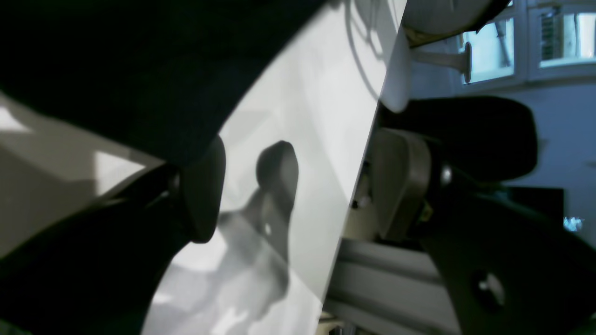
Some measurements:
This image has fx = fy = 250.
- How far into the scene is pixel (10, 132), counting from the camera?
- 5.8 centimetres
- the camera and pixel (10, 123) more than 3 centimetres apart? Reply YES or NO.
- YES
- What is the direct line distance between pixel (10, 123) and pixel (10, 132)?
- 0.2 centimetres
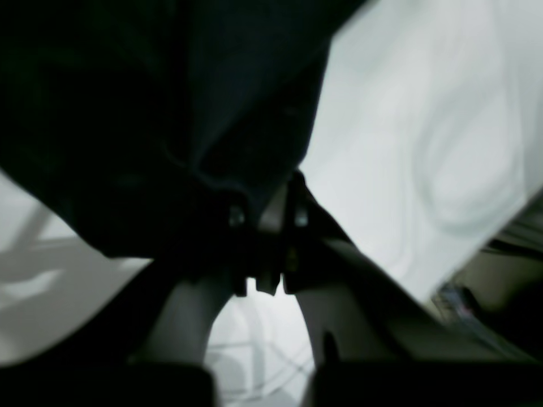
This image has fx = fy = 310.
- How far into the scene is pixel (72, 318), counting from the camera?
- 18.3 centimetres
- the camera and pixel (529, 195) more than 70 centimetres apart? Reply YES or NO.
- NO
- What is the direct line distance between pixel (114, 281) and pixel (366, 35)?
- 21.0 centimetres
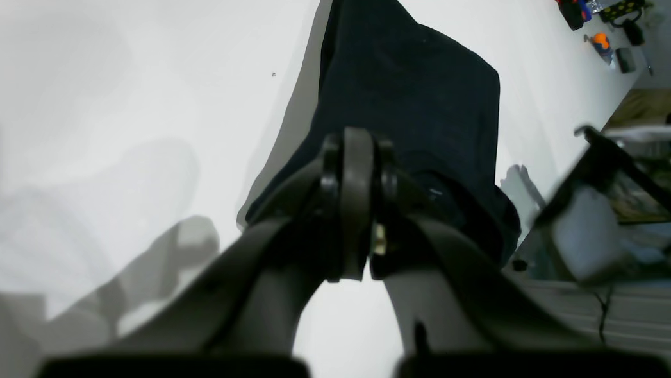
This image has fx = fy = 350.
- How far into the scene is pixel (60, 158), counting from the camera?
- 19.3 centimetres
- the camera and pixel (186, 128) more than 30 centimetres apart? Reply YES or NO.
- NO
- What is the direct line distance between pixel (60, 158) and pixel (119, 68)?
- 6.2 centimetres
